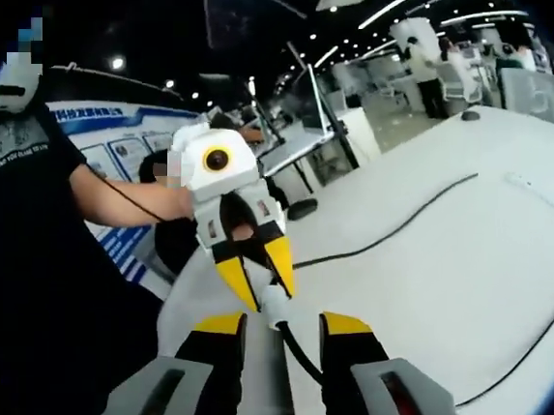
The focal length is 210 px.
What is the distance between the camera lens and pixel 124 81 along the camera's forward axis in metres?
1.733

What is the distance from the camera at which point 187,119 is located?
318.9cm

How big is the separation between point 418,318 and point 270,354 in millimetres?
235

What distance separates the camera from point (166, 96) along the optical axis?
2.739m

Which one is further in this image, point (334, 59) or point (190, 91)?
point (334, 59)

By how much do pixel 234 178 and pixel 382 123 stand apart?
4.072 meters

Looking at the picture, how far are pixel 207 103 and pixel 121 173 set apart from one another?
9.630 ft

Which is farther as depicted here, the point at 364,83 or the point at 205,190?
the point at 364,83

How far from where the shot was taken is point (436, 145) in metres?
0.500

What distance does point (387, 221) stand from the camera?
0.386m

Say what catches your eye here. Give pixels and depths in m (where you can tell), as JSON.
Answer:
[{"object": "gland", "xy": [275, 305], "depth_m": 0.132}, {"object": "thin black cable", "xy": [297, 350]}]

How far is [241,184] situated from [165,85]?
11.824ft

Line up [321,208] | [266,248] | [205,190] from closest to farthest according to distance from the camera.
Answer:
[266,248], [205,190], [321,208]

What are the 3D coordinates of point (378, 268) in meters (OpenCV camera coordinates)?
(0.173, 0.102, 0.306)

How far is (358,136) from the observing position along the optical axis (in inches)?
71.83

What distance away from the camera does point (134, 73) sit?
5.943ft

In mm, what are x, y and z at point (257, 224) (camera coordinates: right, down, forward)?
(-18, 16, 189)

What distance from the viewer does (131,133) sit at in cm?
176.6
